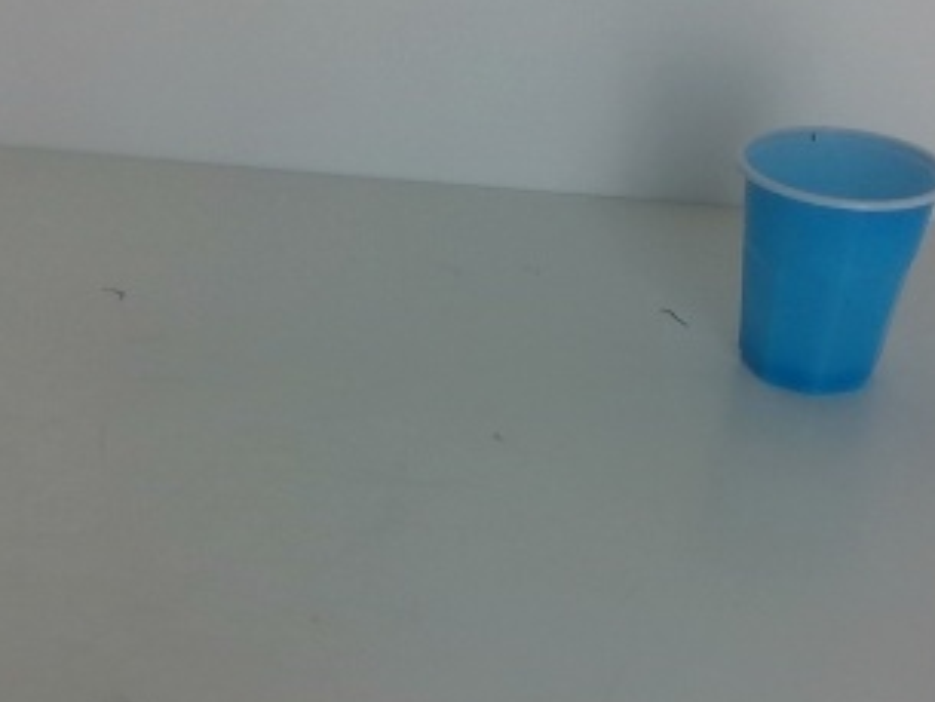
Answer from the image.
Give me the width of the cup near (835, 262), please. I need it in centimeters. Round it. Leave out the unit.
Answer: 6
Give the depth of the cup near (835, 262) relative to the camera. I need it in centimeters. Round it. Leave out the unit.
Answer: 45
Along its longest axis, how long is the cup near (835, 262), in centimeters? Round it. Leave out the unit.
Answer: 9
